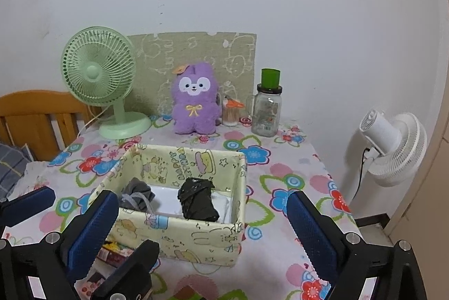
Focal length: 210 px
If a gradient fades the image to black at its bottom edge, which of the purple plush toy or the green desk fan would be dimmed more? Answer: The purple plush toy.
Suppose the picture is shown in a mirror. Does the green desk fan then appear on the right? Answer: Yes.
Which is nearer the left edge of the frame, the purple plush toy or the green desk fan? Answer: The green desk fan.
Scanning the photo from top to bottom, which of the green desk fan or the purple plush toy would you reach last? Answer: The purple plush toy.
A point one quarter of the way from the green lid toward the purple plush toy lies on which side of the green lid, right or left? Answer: Left.
